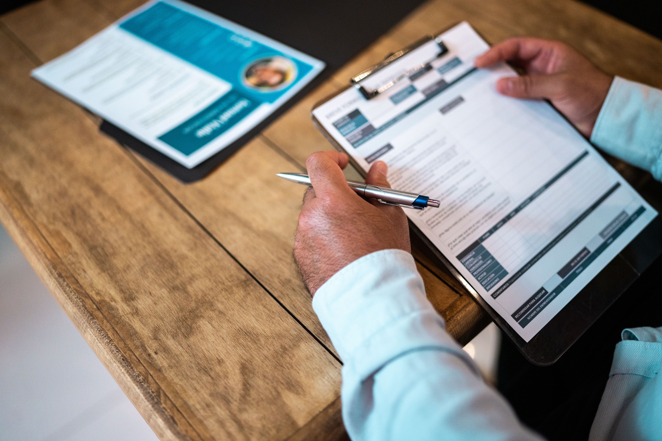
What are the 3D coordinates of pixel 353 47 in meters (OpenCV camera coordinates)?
(0.04, -0.34, 0.83)

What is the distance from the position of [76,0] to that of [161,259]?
0.75 metres

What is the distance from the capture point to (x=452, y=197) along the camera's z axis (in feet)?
1.90

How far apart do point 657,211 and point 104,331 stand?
78cm

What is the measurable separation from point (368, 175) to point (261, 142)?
0.24 metres

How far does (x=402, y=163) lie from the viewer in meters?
0.59

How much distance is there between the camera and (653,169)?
65 centimetres

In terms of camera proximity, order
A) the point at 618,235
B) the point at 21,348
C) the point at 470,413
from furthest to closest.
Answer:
the point at 21,348 > the point at 618,235 > the point at 470,413

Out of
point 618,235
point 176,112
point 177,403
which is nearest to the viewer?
point 177,403

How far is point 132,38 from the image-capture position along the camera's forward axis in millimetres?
872

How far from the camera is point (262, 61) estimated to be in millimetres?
817

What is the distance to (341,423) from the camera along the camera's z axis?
0.45m

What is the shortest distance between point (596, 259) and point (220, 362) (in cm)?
50

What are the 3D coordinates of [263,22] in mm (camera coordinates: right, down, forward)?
(-141, -411, 891)

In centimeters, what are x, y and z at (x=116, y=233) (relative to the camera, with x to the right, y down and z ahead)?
(-30, 2, 60)

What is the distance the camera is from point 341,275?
1.49 ft

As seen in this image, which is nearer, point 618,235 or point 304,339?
point 304,339

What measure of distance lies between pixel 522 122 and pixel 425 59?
18cm

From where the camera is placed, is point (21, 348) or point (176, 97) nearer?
point (176, 97)

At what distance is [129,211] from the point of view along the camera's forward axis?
0.63m

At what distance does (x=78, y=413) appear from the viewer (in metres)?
0.88

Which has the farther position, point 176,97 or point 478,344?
point 478,344

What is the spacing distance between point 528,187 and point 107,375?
0.93 m
